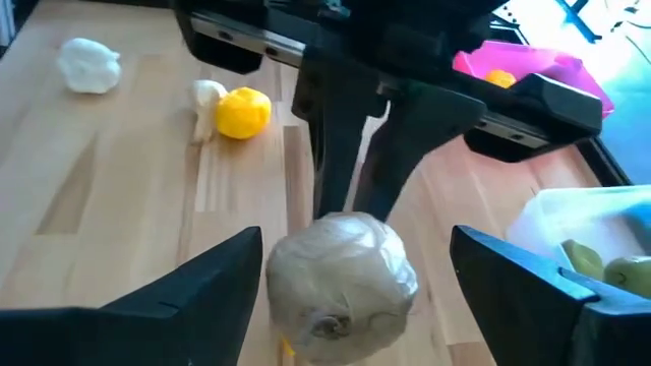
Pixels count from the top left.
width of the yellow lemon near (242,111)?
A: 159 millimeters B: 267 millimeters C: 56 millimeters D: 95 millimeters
C
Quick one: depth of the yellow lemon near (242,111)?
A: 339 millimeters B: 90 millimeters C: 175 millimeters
A
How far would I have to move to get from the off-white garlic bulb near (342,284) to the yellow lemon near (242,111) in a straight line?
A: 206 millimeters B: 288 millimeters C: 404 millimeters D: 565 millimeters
B
